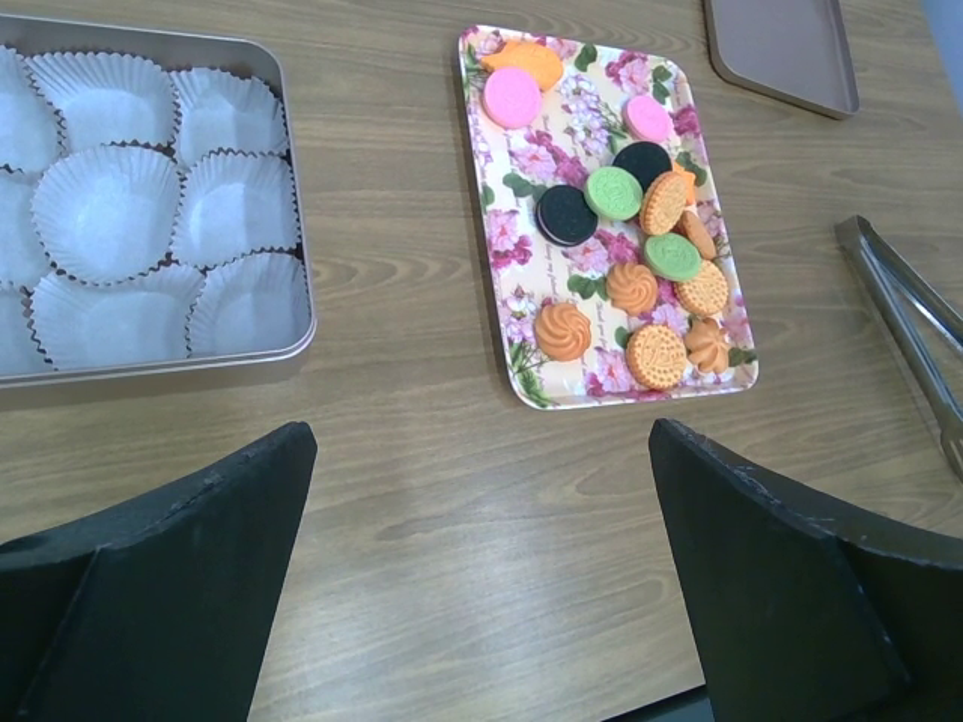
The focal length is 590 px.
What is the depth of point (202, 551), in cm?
9.4
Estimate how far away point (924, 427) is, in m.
0.54
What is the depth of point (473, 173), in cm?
42.6
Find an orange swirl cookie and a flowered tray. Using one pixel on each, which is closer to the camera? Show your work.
Orange swirl cookie: pixel (563, 330), depth ≈ 40.2 cm
Flowered tray: pixel (577, 136), depth ≈ 46.4 cm
Compare the depths: 40.2 < 46.4
Closer: orange swirl cookie
